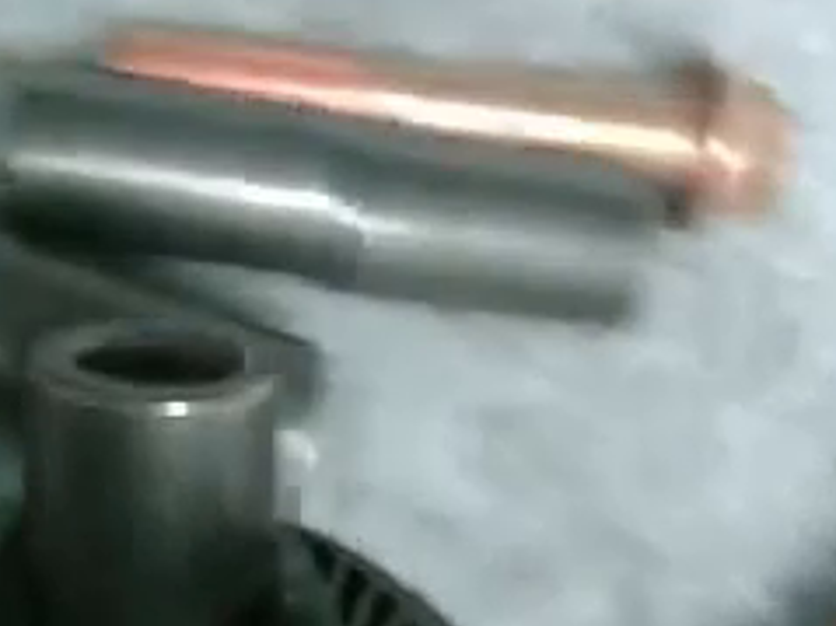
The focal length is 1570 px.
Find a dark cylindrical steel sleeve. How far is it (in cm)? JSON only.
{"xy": [106, 159], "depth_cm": 14.9}
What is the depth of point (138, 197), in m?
0.15
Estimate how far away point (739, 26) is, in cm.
18.9
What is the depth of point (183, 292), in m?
0.16
